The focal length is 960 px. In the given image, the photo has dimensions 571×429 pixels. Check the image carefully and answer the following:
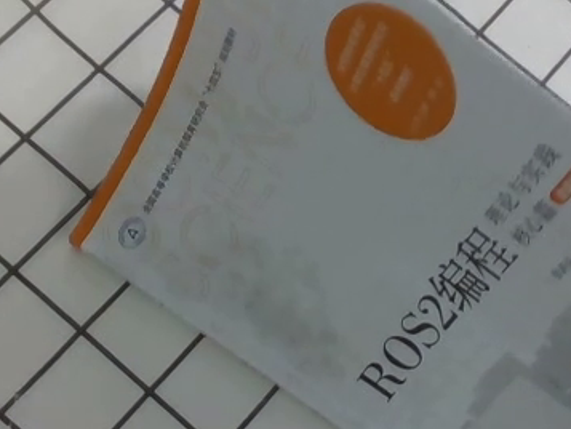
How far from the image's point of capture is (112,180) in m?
0.424

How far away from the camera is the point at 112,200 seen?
1.380ft

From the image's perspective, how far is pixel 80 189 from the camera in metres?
0.435

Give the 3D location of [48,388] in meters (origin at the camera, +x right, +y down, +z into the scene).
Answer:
(-0.101, 0.074, 0.405)

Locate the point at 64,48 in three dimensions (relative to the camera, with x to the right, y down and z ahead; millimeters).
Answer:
(-104, -78, 457)

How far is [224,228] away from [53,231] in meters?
0.079

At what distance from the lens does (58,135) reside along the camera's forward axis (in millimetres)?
443

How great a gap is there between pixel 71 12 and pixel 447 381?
246 mm

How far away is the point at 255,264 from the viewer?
412 millimetres

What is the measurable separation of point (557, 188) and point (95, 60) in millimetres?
245

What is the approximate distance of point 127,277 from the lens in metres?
0.414

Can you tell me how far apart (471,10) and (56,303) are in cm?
25.3

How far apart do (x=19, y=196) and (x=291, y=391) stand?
0.492ft

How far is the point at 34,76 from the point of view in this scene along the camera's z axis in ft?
1.478

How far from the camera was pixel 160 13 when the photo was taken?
472 mm

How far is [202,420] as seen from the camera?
409mm

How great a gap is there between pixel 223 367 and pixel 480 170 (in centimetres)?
16.2

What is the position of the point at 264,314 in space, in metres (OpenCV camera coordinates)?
(-0.009, 0.043, 0.414)
